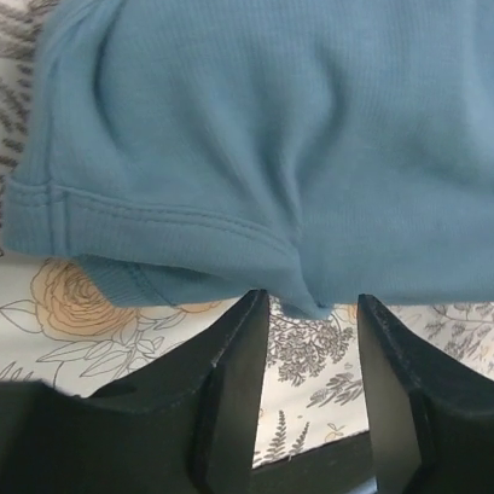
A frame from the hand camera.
Seen from the wrist camera, the fabric at pixel (278, 151) is offset from the fingertips by 9 millimeters to the left.
From where the picture was taken, the fabric at pixel (278, 151) is about 132 millimeters away.
